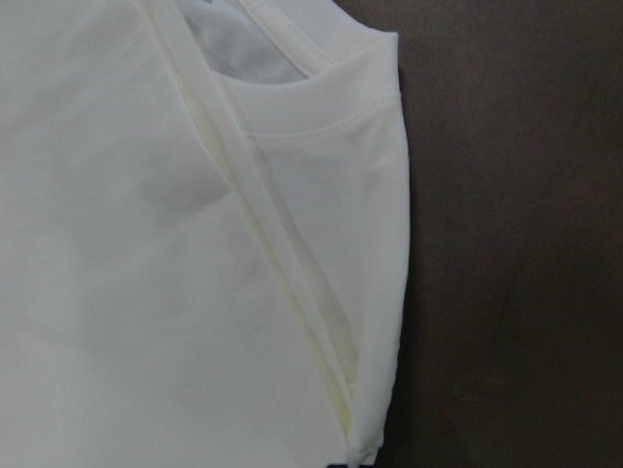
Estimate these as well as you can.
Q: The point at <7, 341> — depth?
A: Along the camera's viewing axis, the point at <7, 341> is 221 mm out.
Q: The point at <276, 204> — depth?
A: Along the camera's viewing axis, the point at <276, 204> is 190 mm out.
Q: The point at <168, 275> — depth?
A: Along the camera's viewing axis, the point at <168, 275> is 200 mm out.
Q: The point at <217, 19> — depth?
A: Along the camera's viewing axis, the point at <217, 19> is 206 mm out.
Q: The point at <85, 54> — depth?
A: Along the camera's viewing axis, the point at <85, 54> is 225 mm out.
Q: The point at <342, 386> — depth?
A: Along the camera's viewing axis, the point at <342, 386> is 173 mm out.
